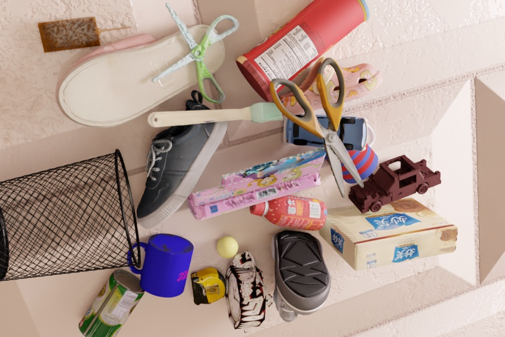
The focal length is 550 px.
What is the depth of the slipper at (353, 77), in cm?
92.5
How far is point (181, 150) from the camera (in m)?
0.85
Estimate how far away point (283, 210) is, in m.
0.97
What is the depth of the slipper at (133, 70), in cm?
84.4
